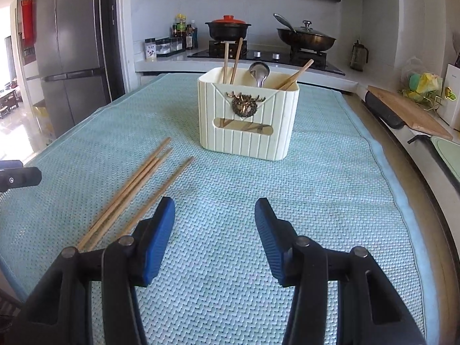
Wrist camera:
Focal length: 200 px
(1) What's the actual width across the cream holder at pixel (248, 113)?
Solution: Around 15.2 cm.
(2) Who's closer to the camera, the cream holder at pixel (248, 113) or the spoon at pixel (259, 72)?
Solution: The cream holder.
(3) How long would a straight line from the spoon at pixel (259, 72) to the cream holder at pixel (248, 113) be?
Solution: Around 12.3 cm.
